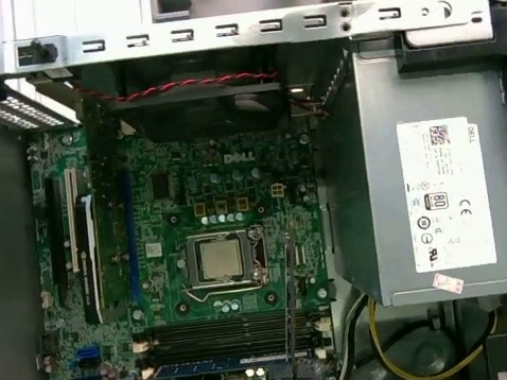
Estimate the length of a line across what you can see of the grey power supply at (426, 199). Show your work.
Physical size ~ 11.6 cm
Opposite edges: (413, 77), (437, 300)
Size in the image = sqrt((437 - 413)**2 + (300 - 77)**2) = 224 px
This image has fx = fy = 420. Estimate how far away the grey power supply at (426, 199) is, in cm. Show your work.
Distance from the camera = focal length * physical size / size in the image = 420 * 11.6 / 224 = 21.8 cm
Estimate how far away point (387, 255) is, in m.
0.216
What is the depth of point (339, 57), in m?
0.241
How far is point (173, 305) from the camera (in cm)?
35.4
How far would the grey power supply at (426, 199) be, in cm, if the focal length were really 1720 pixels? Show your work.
Distance from the camera = focal length * physical size / size in the image = 1720 * 11.6 / 224 = 89.1 cm
